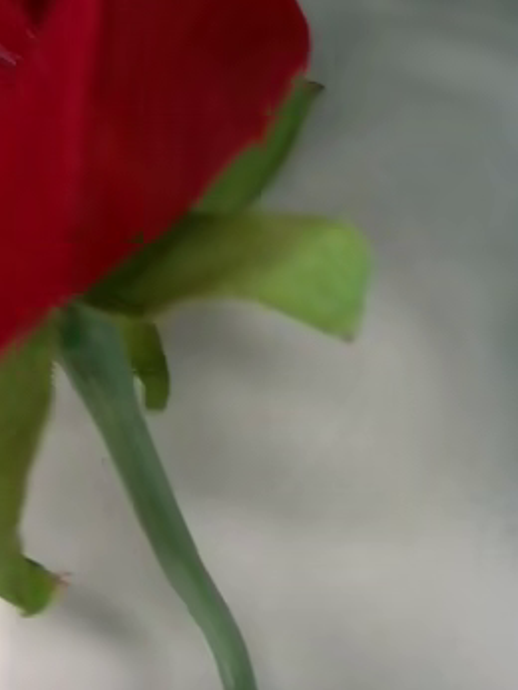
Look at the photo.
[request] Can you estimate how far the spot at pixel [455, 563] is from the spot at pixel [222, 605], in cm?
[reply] 3.7cm
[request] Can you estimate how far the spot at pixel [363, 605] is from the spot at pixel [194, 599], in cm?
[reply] 2.6cm
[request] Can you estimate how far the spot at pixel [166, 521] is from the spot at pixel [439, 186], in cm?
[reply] 6.5cm
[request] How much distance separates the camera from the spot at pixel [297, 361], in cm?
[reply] 11.8cm
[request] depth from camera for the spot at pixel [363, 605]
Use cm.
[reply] 11.9cm
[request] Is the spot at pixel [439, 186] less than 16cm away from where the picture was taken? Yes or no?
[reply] yes
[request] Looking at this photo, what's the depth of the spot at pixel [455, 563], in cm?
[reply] 12.1cm
